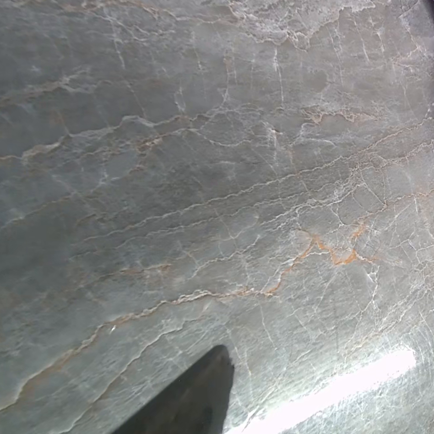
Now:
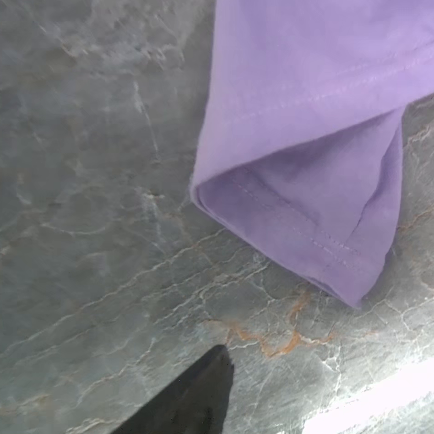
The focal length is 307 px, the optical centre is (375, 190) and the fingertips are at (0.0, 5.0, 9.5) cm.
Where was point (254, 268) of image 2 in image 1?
[334, 199]
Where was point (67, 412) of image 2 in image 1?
[182, 281]
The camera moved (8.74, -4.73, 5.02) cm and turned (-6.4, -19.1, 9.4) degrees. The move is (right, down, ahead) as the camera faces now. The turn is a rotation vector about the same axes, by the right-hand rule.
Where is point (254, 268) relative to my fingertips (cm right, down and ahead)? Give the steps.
In image 1: (334, 199)
Lens distortion: small
Corrected for the turn = (334, 199) rotated by (6.4, 19.1, -9.4) degrees = (436, 163)
Shift in x = 436 - 254 = 182 px
Pixels from centre = 436 - 375 = 61 px
Depth = (focal length * move right - pixels from centre * move ahead) / shift = (307 * 8.74 - 61 * 5.02) / 182 = (2683.18 - 306.22) / 182 = 2376.96 / 182 = 13.1 cm
Right of the camera ~ -5.1 cm
Down from the camera ~ 3.1 cm
Offset = (right, down, depth) - fingertips = (-5.1, 3.1, 13.1) - (0.0, 5.0, 9.5) = (-5.1, -1.9, 3.6) cm
Would closing now pinch that exact spot? no
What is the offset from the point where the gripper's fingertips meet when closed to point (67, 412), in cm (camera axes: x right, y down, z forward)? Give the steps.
In image 1: (182, 281)
Lens distortion: small
Corrected for the turn = (182, 281) rotated by (6.4, 19.1, -9.4) degrees = (318, 254)
Shift in x = 318 - 67 = 251 px
Pixels from centre = 318 - 375 = -57 px
Depth = (focal length * move right - pixels from centre * move ahead) / shift = (307 * 8.74 - (-57) * 5.02) / 251 = (2683.18 - (-286.14)) / 251 = 2969.32 / 251 = 11.8 cm
Right of the camera ~ -11.9 cm
Down from the camera ~ 8.0 cm
Offset = (right, down, depth) - fingertips = (-11.9, 8.0, 11.8) - (0.0, 5.0, 9.5) = (-11.9, 3.0, 2.3) cm
Would closing now pinch that exact spot? no
